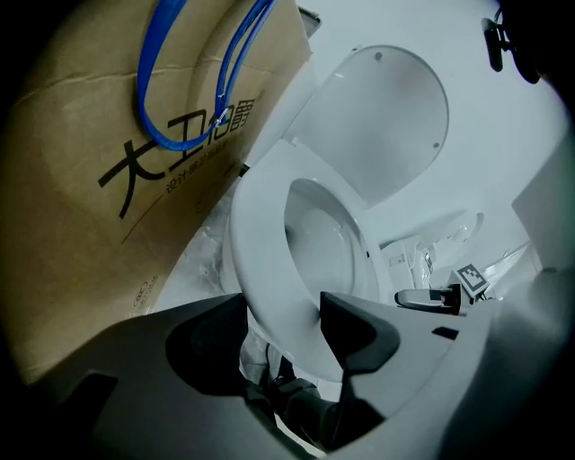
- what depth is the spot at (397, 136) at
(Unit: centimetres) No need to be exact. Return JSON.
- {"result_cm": 25}
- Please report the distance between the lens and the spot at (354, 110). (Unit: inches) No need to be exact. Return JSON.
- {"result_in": 10}
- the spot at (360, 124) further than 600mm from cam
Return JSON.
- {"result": false}
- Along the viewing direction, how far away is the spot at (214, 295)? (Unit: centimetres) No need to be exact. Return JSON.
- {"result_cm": 43}
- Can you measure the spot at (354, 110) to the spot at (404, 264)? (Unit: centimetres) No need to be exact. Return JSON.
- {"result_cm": 87}
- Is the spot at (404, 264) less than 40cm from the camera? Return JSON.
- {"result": false}
